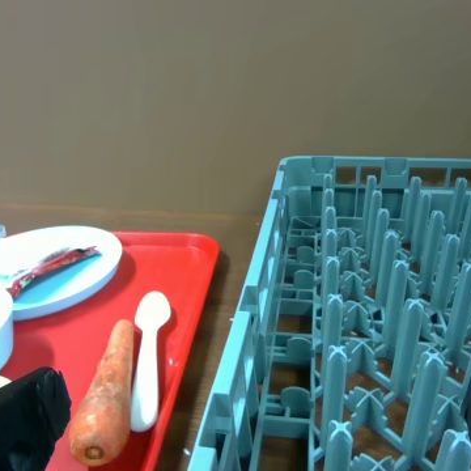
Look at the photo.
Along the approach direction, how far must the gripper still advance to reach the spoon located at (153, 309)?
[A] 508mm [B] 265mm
[B] 265mm
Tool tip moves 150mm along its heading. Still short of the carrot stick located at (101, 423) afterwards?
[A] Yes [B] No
[B] No
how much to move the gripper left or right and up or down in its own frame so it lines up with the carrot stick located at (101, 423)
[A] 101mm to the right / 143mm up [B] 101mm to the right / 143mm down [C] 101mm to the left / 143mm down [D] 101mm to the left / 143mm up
[C] 101mm to the left / 143mm down
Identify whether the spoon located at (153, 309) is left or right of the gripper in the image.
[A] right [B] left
[B] left
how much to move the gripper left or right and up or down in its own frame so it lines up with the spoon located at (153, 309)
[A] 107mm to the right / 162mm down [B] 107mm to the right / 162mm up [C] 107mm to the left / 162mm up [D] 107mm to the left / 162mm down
[D] 107mm to the left / 162mm down
